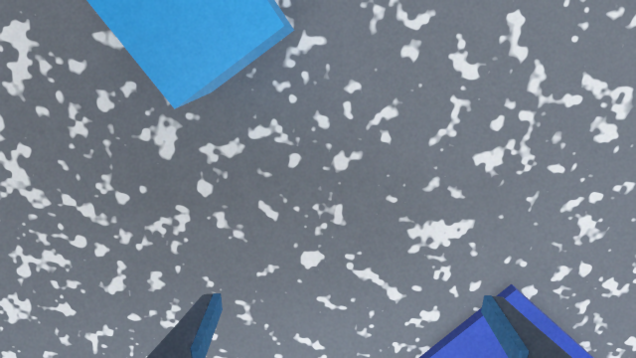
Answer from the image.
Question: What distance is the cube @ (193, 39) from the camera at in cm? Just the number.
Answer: 9

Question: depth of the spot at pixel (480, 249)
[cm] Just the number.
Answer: 15

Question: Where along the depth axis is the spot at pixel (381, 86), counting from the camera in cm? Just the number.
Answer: 13

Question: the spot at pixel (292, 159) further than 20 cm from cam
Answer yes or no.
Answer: No

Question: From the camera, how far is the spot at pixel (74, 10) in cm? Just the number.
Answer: 12

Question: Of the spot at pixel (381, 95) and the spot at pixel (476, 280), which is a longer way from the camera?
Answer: spot at pixel (476, 280)

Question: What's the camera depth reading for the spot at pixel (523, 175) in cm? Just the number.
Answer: 14

